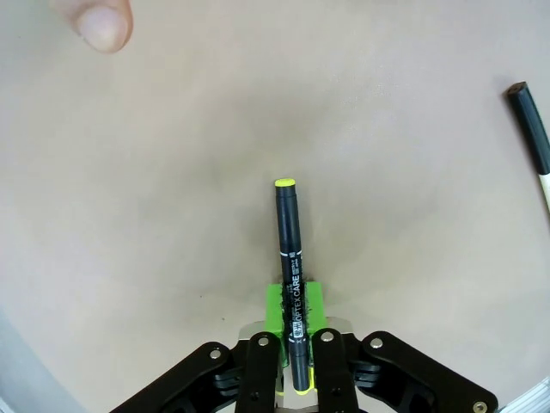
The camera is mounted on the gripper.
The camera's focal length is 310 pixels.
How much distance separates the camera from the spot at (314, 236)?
around 15.5 cm
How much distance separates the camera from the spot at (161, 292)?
around 17.0 cm
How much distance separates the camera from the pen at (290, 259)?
around 14.3 cm
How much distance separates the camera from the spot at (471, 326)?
around 17.0 cm
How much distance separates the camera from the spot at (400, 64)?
around 12.6 cm
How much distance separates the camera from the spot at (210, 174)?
around 14.7 cm
